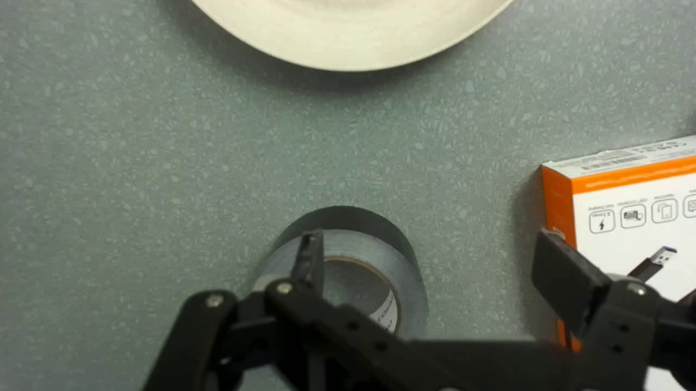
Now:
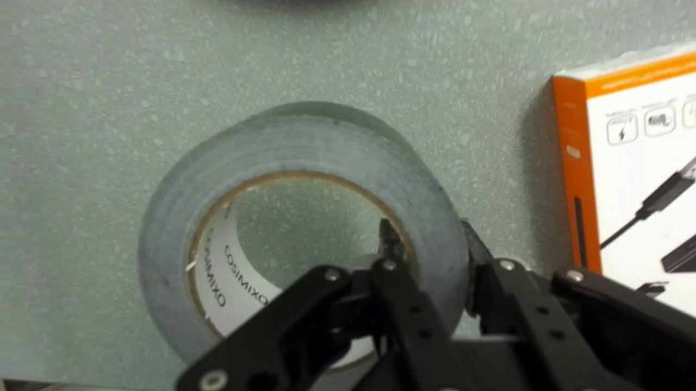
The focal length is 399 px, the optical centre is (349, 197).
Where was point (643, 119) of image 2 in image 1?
[619, 214]
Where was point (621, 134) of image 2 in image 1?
[601, 225]
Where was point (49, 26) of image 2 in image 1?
[82, 91]
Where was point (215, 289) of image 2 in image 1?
hidden
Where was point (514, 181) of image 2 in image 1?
[505, 252]
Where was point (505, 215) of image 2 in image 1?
[496, 283]
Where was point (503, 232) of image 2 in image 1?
[494, 298]
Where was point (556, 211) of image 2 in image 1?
hidden
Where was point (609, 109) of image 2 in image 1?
[591, 204]
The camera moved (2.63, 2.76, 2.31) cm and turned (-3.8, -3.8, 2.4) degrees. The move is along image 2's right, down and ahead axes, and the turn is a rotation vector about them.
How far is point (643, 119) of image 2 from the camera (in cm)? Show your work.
Match in image 1: (619, 214)
Lens distortion: small
Without the rotation = (619, 214) rotated by (3.8, 3.8, -2.4) degrees = (659, 175)
Parallax in y = 175 - 119 = 56 px
Pixels from centre = 175 - 197 = -22 px
Depth = (focal length × move down - pixels from centre × move ahead) / parallax = (399 × 2.76 - (-22) × 2.31) / 56 = (1101.24 - (-50.82)) / 56 = 1152.06 / 56 = 20.6 cm
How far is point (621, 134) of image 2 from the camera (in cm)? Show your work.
Match in image 1: (601, 225)
Lens distortion: small
Without the rotation = (601, 225) rotated by (3.8, 3.8, -2.4) degrees = (640, 188)
Parallax in y = 188 - 134 = 54 px
Pixels from centre = 188 - 197 = -9 px
Depth = (focal length × move down - pixels from centre × move ahead) / parallax = (399 × 2.76 - (-9) × 2.31) / 54 = (1101.24 - (-20.79)) / 54 = 1122.03 / 54 = 20.8 cm
